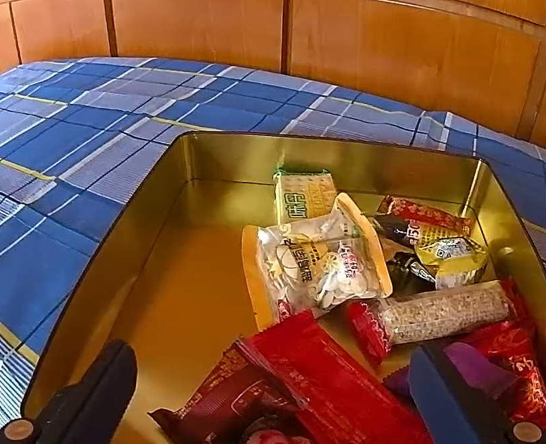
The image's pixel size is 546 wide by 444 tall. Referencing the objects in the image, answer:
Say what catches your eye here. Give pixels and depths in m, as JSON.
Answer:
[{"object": "gold tin", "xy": [140, 247], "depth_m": 0.292}, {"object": "glossy red wrapper", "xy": [335, 402], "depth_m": 0.197}]

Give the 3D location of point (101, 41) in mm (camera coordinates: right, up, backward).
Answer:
(-357, 378, -750)

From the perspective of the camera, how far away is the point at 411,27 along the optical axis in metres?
0.511

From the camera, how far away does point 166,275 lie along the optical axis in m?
0.291

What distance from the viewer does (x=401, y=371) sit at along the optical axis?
0.217m

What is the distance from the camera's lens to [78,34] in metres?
0.760

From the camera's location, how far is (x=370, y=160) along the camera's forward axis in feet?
1.143

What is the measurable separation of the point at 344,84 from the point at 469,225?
14.19 inches

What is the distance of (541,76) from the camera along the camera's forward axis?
0.460m

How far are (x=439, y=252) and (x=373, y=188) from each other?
10.9 centimetres

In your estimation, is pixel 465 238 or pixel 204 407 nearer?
pixel 204 407

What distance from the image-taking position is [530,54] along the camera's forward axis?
0.452 meters

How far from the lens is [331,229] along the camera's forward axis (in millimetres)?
262

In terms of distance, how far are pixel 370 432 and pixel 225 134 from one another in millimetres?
263

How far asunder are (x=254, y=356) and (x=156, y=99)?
0.434 meters

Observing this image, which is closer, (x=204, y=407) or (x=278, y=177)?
(x=204, y=407)

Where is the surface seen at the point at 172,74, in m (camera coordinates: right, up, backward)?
(-0.162, 0.240, -0.624)

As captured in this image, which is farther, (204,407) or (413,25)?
(413,25)
